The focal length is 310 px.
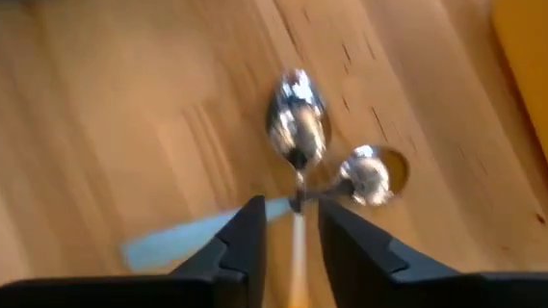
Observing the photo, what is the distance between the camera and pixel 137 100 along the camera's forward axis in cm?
16.7

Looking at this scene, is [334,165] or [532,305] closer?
[532,305]

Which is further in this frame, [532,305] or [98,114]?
[98,114]

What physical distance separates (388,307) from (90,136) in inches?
6.45

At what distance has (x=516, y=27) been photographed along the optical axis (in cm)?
15.5

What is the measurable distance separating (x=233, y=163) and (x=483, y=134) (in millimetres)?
139

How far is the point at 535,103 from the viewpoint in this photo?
6.24 inches

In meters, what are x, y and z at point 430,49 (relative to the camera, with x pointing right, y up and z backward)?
(0.088, 0.059, -0.176)

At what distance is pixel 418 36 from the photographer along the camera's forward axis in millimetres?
176

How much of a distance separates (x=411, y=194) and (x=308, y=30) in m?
0.11

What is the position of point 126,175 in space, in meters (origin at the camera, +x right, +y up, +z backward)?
(-0.078, -0.011, -0.163)

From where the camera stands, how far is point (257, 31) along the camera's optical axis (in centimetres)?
17.3

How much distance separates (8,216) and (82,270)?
48mm

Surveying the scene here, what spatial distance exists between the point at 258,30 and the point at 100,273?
0.507ft

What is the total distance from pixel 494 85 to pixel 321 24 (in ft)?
0.34

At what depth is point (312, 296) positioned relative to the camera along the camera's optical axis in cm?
16.3

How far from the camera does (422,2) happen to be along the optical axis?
7.00 inches

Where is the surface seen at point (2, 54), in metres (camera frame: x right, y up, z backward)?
(-0.146, 0.054, -0.165)

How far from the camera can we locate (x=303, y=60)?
0.567 feet

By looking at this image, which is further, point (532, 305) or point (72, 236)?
point (72, 236)

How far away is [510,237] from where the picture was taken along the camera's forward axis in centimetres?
17.0
